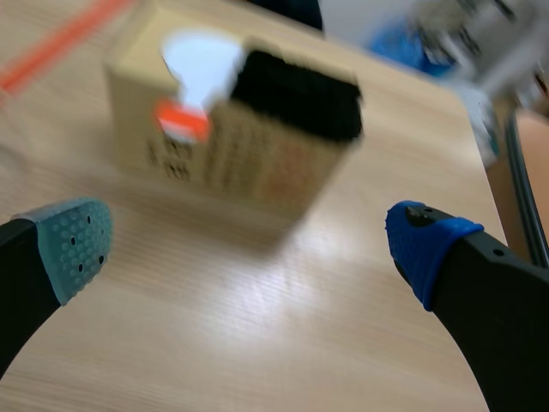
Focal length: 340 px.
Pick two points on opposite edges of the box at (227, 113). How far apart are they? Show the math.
Physical size ≈ 17.2 cm
Edges: (106, 61), (338, 162)
Apparent size = √((338 − 106)² + (162 − 61)²) = 253 px
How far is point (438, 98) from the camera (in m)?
0.542
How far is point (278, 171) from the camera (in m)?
0.268
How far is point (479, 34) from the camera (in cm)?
211.6
